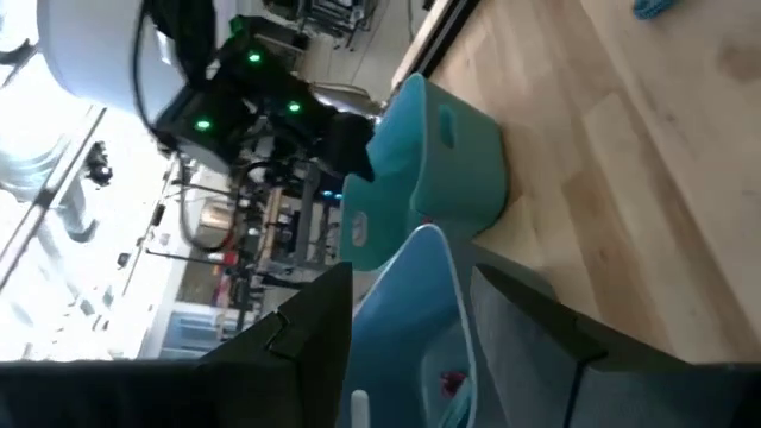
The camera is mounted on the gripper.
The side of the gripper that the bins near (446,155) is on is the right.
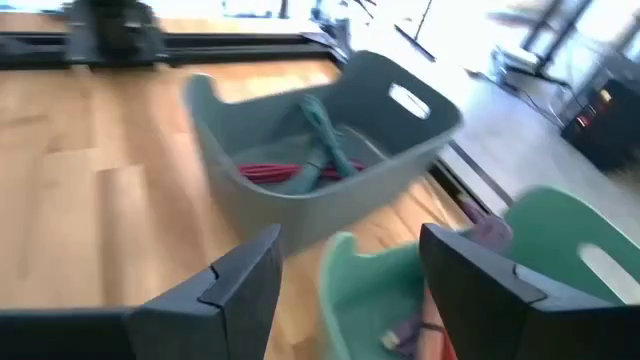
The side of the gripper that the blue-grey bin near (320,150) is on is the left.
